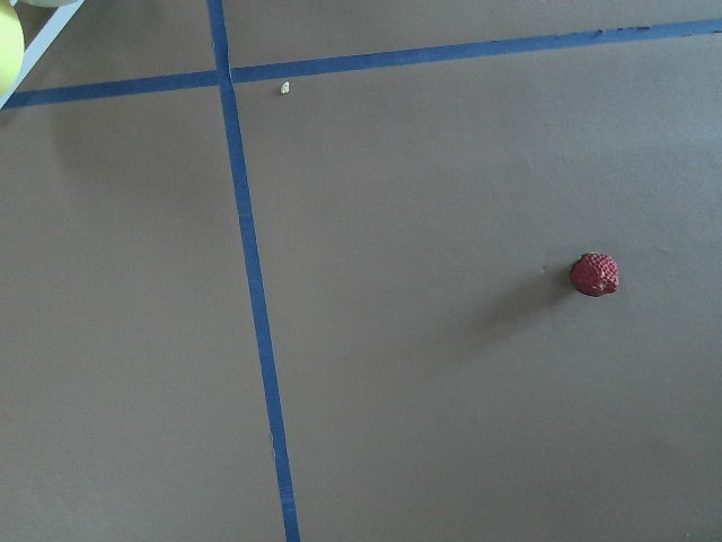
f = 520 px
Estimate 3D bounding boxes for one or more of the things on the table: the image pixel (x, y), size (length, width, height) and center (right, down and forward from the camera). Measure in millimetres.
red raspberry: [595, 274]; [27, 26, 33]; [161, 2, 366] mm

